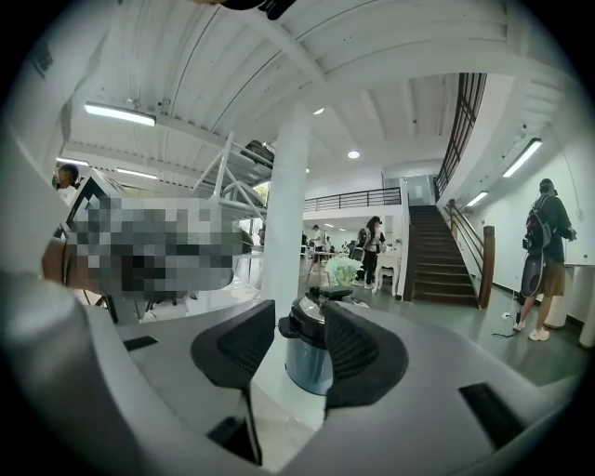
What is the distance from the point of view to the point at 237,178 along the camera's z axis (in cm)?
154.9

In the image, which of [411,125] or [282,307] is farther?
[411,125]

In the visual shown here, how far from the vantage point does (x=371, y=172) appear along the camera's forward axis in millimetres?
6523

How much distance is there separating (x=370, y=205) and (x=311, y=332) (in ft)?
22.916

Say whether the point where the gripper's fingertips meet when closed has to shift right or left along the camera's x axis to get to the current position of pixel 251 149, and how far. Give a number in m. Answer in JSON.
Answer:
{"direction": "left", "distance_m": 0.439}

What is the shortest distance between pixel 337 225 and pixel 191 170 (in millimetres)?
6968

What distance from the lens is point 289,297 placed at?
115.2cm

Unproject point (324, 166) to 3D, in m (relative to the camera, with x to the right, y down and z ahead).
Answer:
(1.507, -3.921, 7.791)

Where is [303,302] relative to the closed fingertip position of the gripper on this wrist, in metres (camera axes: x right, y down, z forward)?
(0.019, 0.142, 0.266)

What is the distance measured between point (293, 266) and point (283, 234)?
0.288 metres

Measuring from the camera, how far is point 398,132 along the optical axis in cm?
466.7

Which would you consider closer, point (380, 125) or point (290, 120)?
point (290, 120)

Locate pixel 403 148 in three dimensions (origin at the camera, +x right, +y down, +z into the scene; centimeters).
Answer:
(481.5, -395.5, 507.6)

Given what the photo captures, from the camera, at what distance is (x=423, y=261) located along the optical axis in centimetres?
243.1

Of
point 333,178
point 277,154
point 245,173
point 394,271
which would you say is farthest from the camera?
point 333,178

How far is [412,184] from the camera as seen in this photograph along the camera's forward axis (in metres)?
5.871

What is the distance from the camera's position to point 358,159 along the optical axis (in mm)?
6575

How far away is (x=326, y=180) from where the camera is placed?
792.8cm

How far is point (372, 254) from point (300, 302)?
3.162 metres

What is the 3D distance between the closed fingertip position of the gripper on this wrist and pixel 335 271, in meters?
0.518

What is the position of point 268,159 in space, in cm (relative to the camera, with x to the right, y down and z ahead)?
(-29.9, -71.1, 124.9)

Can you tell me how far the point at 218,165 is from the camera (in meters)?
1.185

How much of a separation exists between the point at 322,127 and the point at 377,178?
3.657 m

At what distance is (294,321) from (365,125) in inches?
282.95

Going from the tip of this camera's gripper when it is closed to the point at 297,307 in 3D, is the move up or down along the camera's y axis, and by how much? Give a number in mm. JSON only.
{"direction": "down", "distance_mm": 144}

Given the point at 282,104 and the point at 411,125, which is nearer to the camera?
the point at 282,104

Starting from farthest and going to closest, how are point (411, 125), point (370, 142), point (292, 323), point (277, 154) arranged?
1. point (370, 142)
2. point (411, 125)
3. point (277, 154)
4. point (292, 323)
